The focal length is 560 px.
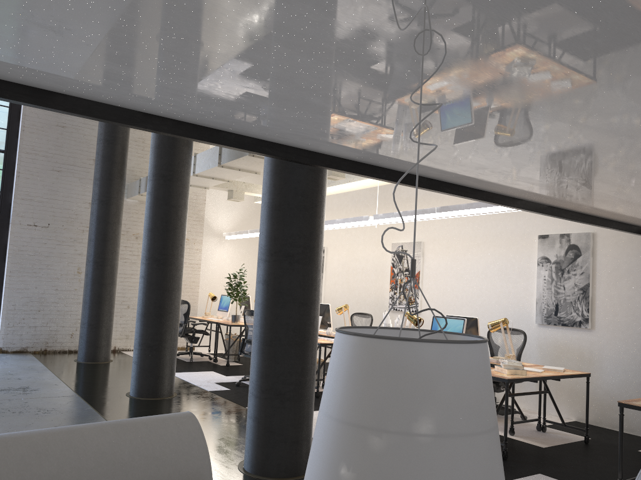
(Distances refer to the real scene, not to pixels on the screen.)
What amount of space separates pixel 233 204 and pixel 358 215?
312 centimetres

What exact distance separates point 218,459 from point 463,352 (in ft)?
12.9

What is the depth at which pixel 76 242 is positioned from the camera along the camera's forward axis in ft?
34.3

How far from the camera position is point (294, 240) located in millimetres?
4280

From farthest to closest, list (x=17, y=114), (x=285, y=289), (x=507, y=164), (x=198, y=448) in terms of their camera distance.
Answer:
(x=17, y=114), (x=285, y=289), (x=507, y=164), (x=198, y=448)

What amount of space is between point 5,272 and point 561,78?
10074 millimetres

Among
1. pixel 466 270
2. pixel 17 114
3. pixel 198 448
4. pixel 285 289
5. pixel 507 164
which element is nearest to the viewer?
pixel 198 448

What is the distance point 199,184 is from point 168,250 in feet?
7.47

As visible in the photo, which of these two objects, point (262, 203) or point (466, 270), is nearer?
point (262, 203)

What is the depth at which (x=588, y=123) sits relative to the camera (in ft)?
8.66

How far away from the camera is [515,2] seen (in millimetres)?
1610

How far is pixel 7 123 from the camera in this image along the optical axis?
33.2 feet

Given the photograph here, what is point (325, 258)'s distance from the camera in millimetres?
11514

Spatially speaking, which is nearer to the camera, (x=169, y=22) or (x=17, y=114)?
(x=169, y=22)

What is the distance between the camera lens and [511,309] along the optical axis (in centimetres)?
773

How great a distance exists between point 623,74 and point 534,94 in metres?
0.34

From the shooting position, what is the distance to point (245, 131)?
3.12m

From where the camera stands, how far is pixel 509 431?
5.89m

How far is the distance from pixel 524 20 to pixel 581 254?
588cm

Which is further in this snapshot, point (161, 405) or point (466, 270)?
point (466, 270)

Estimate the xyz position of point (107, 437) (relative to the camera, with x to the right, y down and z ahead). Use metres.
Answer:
(-0.91, 0.81, 2.37)

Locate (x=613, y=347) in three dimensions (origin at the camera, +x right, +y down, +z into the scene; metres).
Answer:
(3.45, 1.16, 6.53)

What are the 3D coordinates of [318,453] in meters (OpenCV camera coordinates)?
(0.00, 0.41, 1.12)
